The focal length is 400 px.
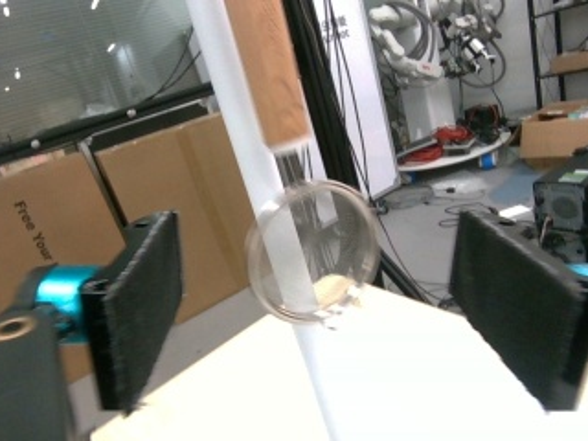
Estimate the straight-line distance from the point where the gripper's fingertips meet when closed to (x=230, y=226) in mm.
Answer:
1934

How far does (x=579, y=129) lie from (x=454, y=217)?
80.6 centimetres

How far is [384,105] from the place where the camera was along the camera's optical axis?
2629mm

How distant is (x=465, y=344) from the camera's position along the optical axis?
1.476 ft

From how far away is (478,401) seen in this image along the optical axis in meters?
0.38

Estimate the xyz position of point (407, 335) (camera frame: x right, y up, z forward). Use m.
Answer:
(0.137, -0.139, 0.491)

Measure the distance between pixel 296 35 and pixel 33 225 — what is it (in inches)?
50.09

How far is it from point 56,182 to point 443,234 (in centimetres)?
184.4

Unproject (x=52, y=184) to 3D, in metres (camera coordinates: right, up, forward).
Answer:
(-0.996, 0.148, 1.593)

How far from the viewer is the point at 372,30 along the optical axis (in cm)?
257.4

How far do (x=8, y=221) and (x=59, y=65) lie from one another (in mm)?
978

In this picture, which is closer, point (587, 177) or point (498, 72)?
point (587, 177)

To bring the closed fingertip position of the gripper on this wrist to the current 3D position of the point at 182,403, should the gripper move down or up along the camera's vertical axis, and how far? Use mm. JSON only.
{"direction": "down", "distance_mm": 222}

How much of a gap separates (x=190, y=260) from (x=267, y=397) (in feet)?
5.12

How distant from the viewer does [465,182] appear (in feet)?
8.62

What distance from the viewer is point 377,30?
8.487 feet

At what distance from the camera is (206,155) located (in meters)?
1.91

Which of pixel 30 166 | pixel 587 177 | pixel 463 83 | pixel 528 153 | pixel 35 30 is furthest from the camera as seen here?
pixel 463 83

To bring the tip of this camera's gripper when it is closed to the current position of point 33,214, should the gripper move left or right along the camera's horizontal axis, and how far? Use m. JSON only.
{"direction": "left", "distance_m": 1.064}

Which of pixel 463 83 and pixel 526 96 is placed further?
pixel 463 83

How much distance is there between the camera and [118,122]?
3.390 feet

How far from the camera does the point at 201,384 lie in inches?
20.18

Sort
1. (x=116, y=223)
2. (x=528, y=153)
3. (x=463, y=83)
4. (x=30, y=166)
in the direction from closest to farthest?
1. (x=30, y=166)
2. (x=116, y=223)
3. (x=528, y=153)
4. (x=463, y=83)

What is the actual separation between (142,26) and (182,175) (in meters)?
1.04

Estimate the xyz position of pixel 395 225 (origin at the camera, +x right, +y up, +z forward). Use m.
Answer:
(0.594, -0.027, 2.373)

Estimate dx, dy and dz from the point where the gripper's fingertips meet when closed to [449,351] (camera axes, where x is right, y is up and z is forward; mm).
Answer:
(167, -138, 334)

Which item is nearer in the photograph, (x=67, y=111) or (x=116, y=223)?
(x=116, y=223)
